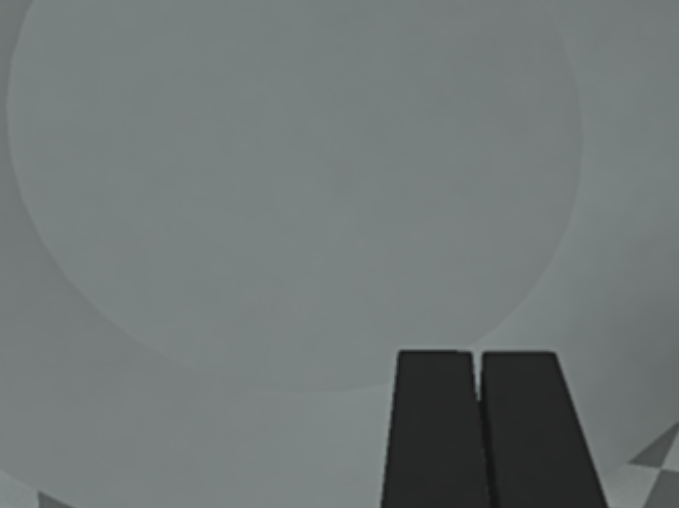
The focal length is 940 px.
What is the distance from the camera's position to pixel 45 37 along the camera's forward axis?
163 millimetres

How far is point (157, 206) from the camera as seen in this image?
178 millimetres

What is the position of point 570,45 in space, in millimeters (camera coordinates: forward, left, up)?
(158, -39, 35)

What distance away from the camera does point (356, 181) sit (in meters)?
0.17

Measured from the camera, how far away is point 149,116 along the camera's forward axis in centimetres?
16.9

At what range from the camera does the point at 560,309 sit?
0.18 m

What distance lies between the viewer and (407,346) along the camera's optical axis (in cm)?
19.1

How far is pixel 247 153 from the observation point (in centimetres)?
17.1

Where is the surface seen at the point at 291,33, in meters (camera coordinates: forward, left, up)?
(0.160, 0.008, 0.037)

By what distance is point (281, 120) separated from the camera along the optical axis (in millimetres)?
168
